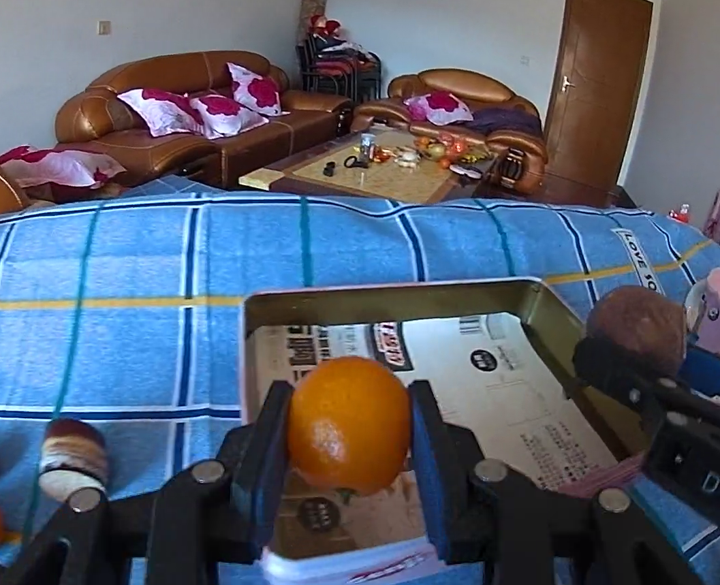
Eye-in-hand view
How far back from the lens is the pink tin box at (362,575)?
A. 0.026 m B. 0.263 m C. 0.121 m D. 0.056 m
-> C
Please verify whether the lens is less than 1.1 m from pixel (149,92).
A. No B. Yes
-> A
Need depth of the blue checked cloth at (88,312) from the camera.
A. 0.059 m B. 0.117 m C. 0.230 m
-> C
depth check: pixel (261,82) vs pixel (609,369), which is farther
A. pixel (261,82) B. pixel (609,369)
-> A
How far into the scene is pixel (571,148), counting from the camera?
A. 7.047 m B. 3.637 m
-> B
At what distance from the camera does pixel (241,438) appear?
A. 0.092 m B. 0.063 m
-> A
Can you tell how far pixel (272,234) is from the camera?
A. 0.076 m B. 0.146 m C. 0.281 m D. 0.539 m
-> C
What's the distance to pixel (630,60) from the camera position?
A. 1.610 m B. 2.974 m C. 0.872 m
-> B
